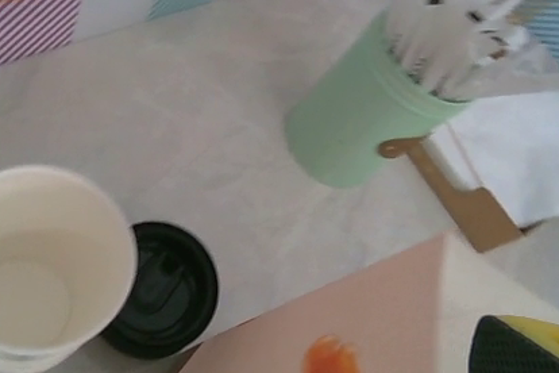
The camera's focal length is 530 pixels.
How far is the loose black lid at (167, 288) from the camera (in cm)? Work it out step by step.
Actual size: about 9.2 cm
Edges: (147, 360), (185, 230)
Size in the image = sqrt((185 - 147)^2 + (360 - 230)^2) = 135 px
Distance = focal length * actual size / size in the image = 530 * 9.2 / 135 = 36.1 cm
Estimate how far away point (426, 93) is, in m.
0.405
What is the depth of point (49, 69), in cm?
47.5
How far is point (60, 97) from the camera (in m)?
0.465
